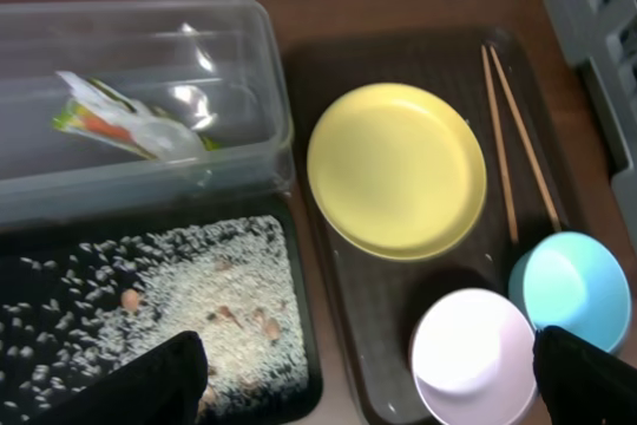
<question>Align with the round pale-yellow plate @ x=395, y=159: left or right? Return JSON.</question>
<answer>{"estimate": "right"}</answer>
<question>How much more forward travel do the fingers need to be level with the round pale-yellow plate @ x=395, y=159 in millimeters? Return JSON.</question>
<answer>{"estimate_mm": 317}</answer>
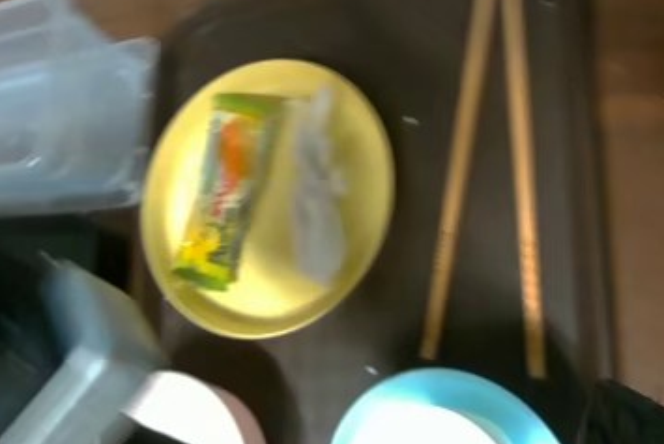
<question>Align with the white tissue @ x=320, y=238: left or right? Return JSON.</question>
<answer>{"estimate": "right"}</answer>
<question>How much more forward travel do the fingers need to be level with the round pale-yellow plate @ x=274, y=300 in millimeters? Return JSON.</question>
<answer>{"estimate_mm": 266}</answer>
